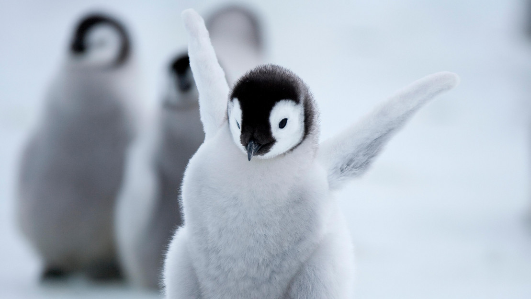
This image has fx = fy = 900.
- approx. length of the fluffy penguin chick located at <79, 155>: 0.37 m
- the fluffy penguin chick located at <79, 155> camera range: 1.26 m
